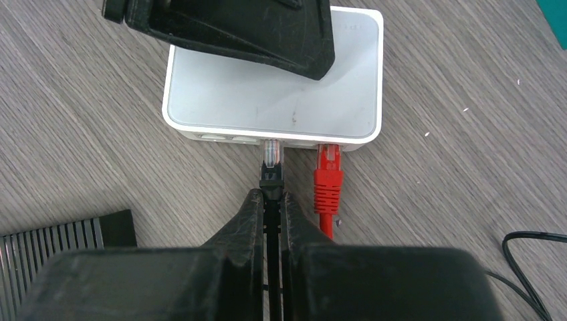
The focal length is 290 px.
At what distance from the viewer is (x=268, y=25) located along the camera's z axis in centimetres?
10.5

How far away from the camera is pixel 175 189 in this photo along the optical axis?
0.157 m

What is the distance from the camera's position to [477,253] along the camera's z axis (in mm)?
161

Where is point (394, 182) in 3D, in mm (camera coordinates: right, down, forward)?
(64, 10, 161)

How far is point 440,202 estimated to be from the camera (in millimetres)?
161

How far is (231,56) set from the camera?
4.10 inches

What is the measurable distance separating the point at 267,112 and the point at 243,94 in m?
0.014

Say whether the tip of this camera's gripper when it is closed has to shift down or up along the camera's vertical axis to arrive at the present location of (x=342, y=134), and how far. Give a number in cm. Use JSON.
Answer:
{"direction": "up", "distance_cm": 3.1}

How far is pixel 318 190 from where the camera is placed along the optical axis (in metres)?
0.135

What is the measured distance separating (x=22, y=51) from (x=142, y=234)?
121 mm

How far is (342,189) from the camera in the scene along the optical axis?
6.30 inches

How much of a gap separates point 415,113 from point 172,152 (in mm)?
138

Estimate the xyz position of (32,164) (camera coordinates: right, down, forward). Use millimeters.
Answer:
(-135, 0, 156)

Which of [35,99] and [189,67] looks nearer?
[189,67]

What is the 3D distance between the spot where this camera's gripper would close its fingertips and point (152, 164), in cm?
7.0

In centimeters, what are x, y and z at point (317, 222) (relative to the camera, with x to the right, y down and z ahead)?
(2.0, 3.2, 15.8)

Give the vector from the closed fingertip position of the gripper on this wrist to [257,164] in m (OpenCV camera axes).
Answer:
(-0.010, -0.018, 0.010)

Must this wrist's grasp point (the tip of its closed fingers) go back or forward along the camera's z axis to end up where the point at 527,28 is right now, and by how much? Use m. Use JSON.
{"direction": "forward", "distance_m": 0.019}

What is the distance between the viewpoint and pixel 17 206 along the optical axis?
15.4cm

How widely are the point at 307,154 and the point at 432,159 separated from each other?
0.071 meters

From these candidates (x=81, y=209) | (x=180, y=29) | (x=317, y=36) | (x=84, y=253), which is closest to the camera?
(x=84, y=253)

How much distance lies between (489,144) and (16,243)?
24.6 cm

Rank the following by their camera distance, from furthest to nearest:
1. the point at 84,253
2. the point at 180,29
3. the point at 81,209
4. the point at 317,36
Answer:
1. the point at 81,209
2. the point at 317,36
3. the point at 180,29
4. the point at 84,253

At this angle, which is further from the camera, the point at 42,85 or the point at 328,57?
the point at 42,85

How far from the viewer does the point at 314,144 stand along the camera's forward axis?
14.0 centimetres

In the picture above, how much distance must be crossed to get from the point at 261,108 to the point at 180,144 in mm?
55

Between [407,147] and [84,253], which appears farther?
[407,147]
